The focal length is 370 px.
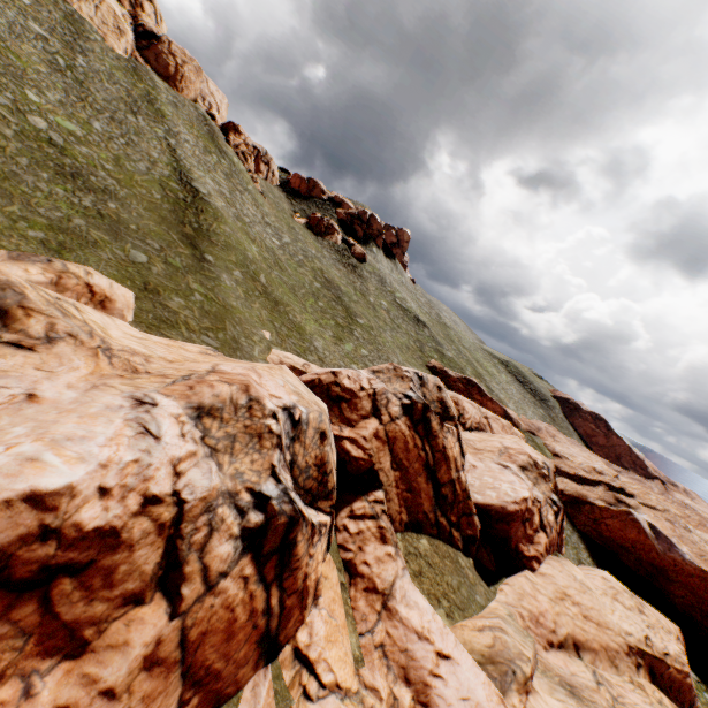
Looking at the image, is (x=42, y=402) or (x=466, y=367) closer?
(x=42, y=402)

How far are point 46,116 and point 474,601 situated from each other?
4528 centimetres

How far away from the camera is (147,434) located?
33.8ft

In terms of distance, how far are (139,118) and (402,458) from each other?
42879 millimetres

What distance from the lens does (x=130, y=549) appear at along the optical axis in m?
8.88

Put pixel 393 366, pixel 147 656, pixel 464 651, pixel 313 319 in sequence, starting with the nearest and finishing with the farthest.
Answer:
pixel 147 656, pixel 464 651, pixel 393 366, pixel 313 319

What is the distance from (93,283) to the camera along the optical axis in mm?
18437

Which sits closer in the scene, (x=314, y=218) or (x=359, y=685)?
(x=359, y=685)

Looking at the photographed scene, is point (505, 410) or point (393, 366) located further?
point (505, 410)

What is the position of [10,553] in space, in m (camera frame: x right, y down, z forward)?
(-6.56, 3.80, 6.97)

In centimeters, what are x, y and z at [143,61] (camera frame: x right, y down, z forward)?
(-2822, -3920, 4874)

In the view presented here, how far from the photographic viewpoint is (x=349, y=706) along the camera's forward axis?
13.5 m

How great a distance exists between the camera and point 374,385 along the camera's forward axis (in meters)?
26.6

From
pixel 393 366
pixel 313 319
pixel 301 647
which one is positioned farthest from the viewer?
pixel 313 319

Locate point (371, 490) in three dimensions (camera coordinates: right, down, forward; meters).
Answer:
(1.03, 8.17, 22.06)

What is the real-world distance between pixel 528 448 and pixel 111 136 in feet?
163

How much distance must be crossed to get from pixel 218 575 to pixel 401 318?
174 ft

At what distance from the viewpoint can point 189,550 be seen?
32.6 feet

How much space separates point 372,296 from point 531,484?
118ft

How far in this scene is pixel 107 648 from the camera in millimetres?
8270

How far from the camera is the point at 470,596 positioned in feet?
74.1

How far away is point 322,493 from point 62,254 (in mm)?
19823

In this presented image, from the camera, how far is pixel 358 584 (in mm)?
18018
